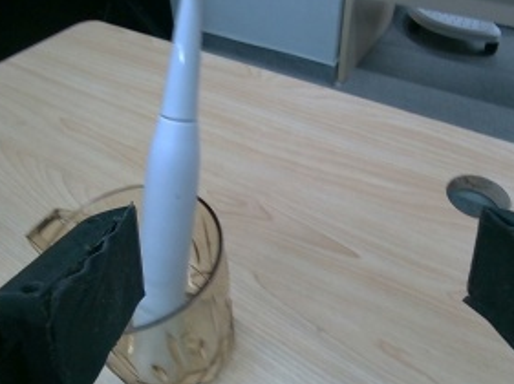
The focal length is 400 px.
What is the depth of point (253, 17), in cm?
146.7
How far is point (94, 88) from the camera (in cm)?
43.7
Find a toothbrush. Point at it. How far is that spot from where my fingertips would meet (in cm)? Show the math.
Where the fingertips would meet: pixel (303, 222), depth ≈ 11.2 cm
Toothbrush: pixel (174, 150), depth ≈ 16.2 cm
Ahead = object depth − fingertip depth = 16.2 − 11.2 = 5.0 cm
Right of the fingertips ≈ -4.8 cm
Down from the fingertips ≈ -2.6 cm
Total distance = √(ahead² + right² + down²) = √(5.0² + (-4.8)² + (-2.6)²) = 7.4 cm
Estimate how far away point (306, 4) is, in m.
1.34
